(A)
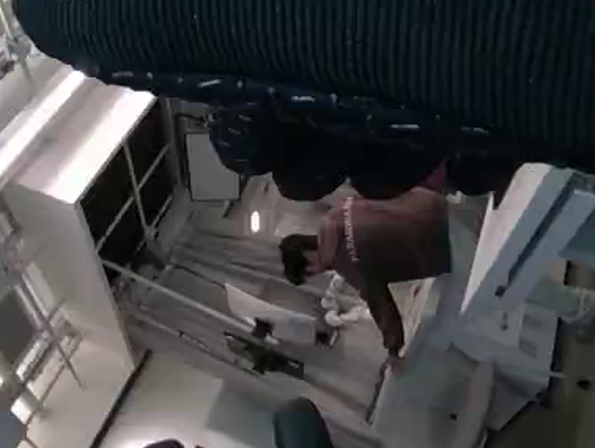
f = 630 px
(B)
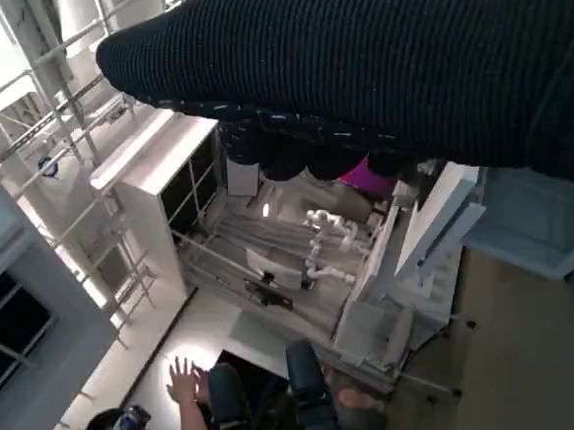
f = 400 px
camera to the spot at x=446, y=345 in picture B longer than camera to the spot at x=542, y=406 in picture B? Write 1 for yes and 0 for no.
1
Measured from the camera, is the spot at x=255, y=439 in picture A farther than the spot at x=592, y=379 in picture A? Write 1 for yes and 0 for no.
1
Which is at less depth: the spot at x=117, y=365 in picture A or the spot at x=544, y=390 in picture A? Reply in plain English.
I'd say the spot at x=544, y=390 in picture A.
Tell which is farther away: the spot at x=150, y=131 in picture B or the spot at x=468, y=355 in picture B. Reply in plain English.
The more distant is the spot at x=150, y=131 in picture B.
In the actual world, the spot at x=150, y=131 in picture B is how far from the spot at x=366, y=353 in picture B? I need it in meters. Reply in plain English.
About 2.42 meters.
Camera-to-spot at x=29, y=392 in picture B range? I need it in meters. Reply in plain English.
It's about 2.83 meters away.
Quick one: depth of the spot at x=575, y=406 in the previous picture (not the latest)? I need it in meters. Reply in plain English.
It's 2.72 meters away.
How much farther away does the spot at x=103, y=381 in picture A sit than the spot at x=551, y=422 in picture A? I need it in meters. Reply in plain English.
About 1.51 meters.
